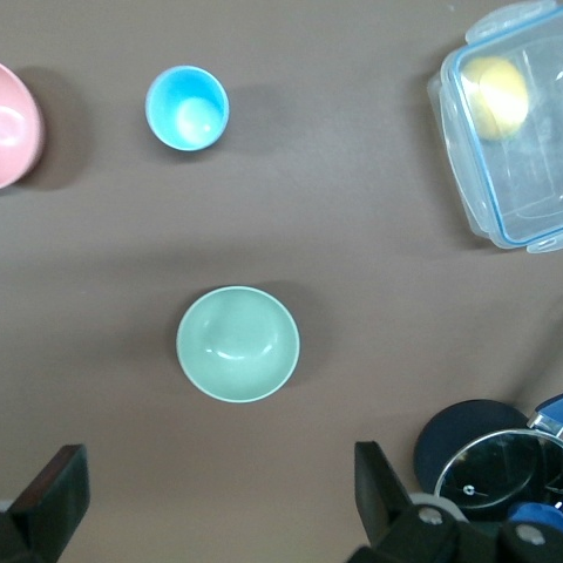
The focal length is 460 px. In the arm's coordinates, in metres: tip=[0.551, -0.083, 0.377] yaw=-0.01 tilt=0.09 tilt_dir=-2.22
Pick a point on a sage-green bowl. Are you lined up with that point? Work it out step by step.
Sage-green bowl: pixel (238, 344)
Where the gripper would land: (256, 274)
Gap right in the picture ≈ -0.023 m
Gap up in the picture ≈ -0.085 m
Picture right, in the arm's axes = (cos(yaw), sin(yaw)) = (cos(-0.01), sin(-0.01)) = (1.000, -0.010)
Picture up, in the arm's axes = (-sin(yaw), cos(yaw)) = (0.010, 1.000)
Move = gap right * picture right + gap up * picture up = -0.023 * (1.000, -0.010) + (-0.085) * (0.010, 1.000) = (-0.024, -0.085) m
Target = tip + move = (0.551, -0.083) + (-0.024, -0.085) = (0.527, -0.168) m
Length of the move = sqrt((-0.024)^2 + (-0.085)^2) = 0.088 m
Lined up (within 0.02 m)? 0.088 >= 0.02, so no
